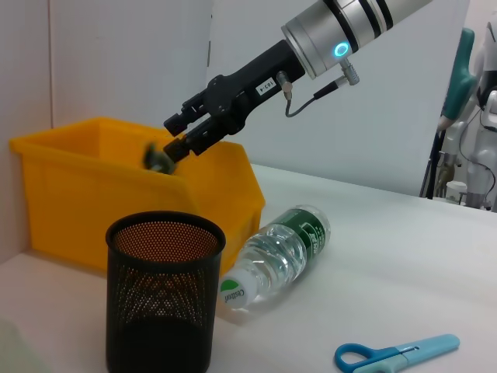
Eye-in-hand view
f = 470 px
Q1. From the viewpoint of the camera, is the cap near column 238, row 283 to the right or left of the scissors?
A1. left

Q2. The scissors: which way does the yellow bin near column 87, row 180 have to move to get there, right or left?
A2. right

Q3. Is the cap near column 238, row 283 slimmer than 8 cm? True or false?
A3. true

Q4. vertically in the picture, does the cap near column 238, row 283 go down or up to reach the scissors?
A4. down

